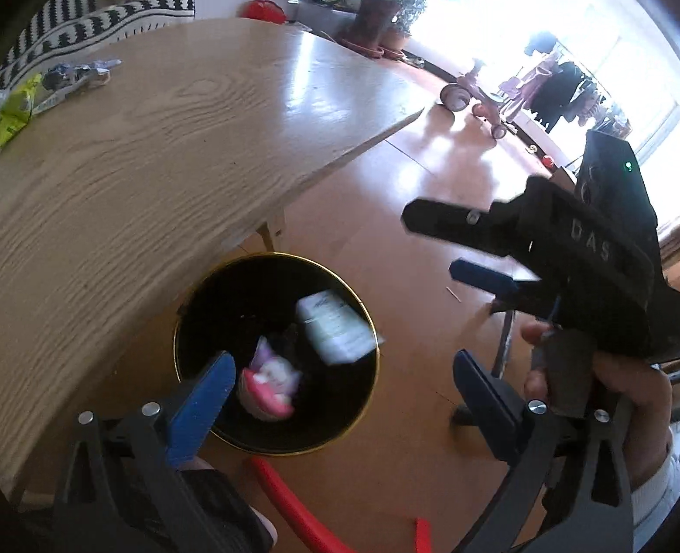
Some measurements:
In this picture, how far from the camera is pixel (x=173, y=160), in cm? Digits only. 12.9
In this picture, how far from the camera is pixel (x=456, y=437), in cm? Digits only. 60.9
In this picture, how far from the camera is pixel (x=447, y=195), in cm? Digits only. 107.6
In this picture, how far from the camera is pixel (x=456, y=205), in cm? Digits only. 11.3
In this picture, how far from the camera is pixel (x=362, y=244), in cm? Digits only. 77.6
